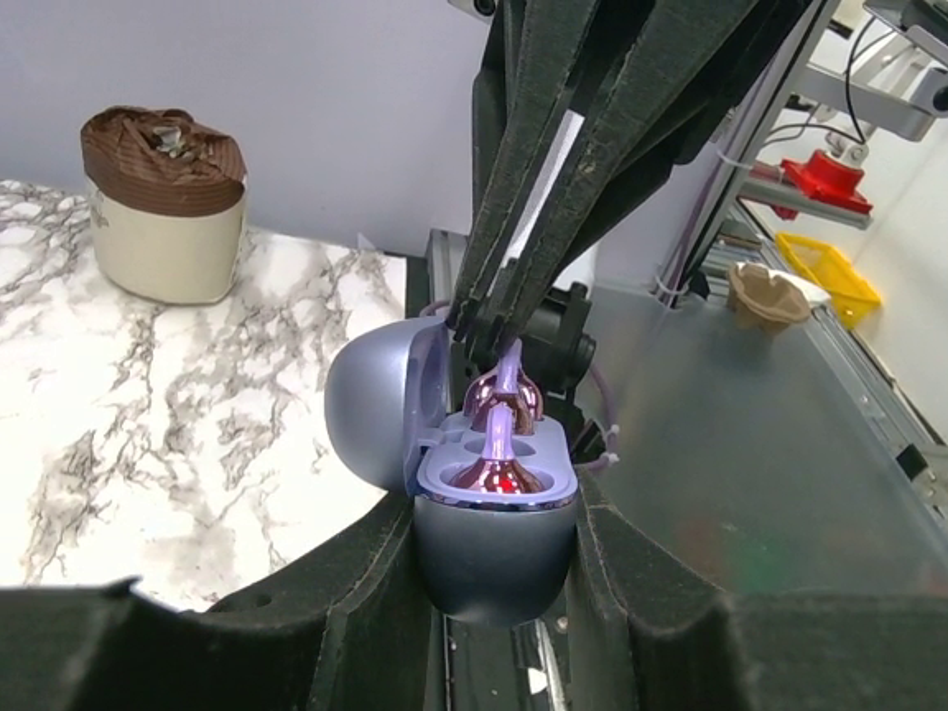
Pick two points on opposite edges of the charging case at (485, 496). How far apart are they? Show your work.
Actual span ~ 6.2 cm
Opposite edges: (377, 330), (552, 599)
Apparent span = sqrt((552 - 377)**2 + (599 - 330)**2) = 321 px
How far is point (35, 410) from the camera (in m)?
0.42
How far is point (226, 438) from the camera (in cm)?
45.7
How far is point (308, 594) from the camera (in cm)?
7.8
